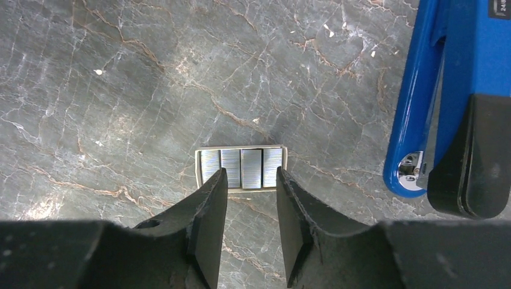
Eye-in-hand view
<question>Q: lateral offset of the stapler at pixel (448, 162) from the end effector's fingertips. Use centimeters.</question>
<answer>10.5 right</answer>
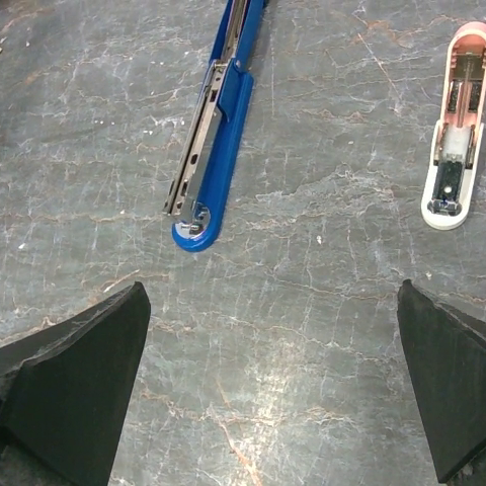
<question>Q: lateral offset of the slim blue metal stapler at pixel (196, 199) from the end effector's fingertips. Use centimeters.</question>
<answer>5.4 left</answer>
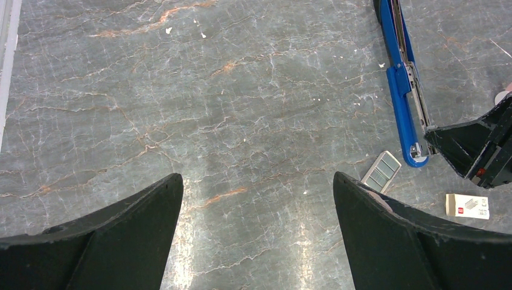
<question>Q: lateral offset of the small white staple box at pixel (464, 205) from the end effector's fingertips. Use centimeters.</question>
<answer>28.9 right</answer>
